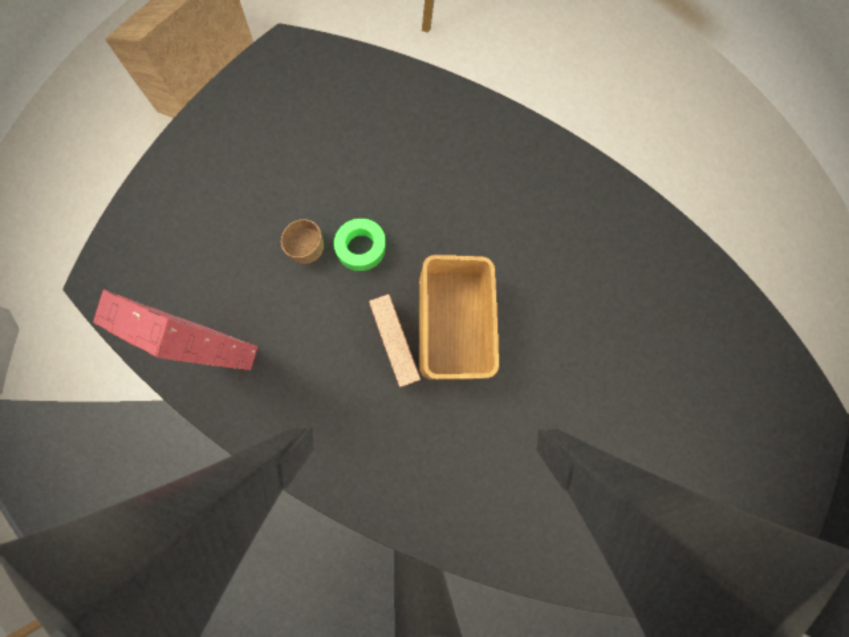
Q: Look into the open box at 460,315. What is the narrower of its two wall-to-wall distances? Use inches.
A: 2.5 in
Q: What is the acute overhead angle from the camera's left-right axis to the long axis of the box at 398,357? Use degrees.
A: 69 degrees
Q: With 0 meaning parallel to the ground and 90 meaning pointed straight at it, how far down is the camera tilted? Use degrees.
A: 79 degrees
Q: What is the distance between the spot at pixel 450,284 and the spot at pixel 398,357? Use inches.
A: 4.1 in
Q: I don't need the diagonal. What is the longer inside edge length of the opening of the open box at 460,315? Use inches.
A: 4.4 in
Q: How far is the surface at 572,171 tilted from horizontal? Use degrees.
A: 0 degrees
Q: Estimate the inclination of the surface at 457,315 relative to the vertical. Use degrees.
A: 90 degrees
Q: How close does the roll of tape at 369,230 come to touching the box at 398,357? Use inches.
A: 1.7 in
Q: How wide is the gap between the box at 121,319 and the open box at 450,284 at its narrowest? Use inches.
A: 7.1 in
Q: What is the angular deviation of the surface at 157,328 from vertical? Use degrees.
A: 88 degrees
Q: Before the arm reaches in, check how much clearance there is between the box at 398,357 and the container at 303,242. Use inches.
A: 3.3 in
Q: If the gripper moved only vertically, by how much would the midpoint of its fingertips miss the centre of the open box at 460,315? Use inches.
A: 4.0 in
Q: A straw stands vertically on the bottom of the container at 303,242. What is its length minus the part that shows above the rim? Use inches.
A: 0.8 in
